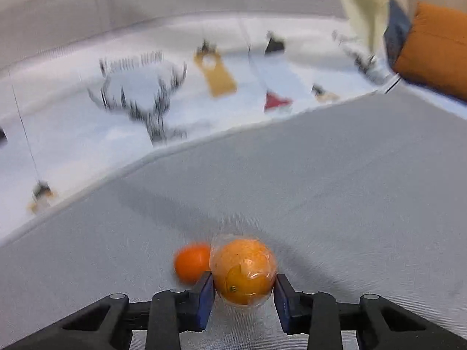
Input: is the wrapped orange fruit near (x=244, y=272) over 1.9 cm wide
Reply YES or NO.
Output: YES
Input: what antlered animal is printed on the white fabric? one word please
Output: deer
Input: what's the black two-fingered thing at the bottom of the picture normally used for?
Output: it's used for gripping and picking up objects.
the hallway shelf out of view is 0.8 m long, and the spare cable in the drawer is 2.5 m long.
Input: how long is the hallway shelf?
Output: the hallway shelf is 0.8 m long.
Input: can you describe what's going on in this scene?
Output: a black gripper is at the bottom of the view with a shiny, round orange item between its fingers, and a smaller red-orange thing sits just behind it. they're over a grey fabric surface, with a white printed cloth further back and an orange cushion-like object in the top right corner.
